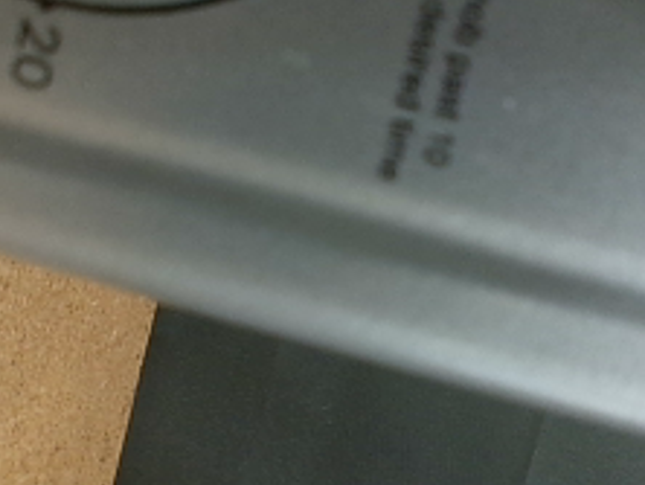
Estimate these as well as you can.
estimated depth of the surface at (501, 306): 6 cm
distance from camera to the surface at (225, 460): 45 cm
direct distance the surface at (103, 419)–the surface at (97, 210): 39 cm
